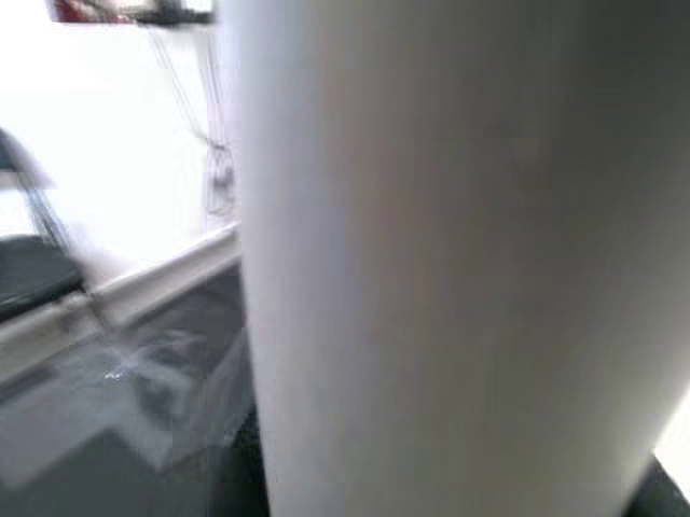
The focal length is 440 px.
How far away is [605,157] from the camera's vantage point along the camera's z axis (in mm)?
40

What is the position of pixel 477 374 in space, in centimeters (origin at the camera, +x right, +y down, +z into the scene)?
(1.5, 1.3, 4.9)

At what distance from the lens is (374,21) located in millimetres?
37

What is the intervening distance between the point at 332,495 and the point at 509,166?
51 millimetres

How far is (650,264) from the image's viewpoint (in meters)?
0.044

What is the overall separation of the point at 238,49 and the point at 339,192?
18 mm

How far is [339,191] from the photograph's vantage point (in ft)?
0.145

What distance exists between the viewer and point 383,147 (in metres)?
0.041

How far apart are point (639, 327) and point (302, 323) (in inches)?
1.47

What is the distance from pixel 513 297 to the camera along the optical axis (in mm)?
44

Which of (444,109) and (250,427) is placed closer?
(444,109)

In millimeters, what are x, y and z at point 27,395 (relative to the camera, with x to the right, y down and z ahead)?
(-164, 72, 222)

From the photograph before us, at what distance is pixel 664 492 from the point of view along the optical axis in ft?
0.199

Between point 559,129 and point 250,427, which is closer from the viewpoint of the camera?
point 559,129

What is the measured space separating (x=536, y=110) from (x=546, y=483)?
48 millimetres

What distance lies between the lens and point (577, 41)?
0.119 ft

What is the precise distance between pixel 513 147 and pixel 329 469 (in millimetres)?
48

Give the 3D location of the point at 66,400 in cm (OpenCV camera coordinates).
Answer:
(-14.3, 7.4, 22.1)

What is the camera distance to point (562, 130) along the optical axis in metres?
0.039

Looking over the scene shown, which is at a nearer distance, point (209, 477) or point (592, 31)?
point (592, 31)
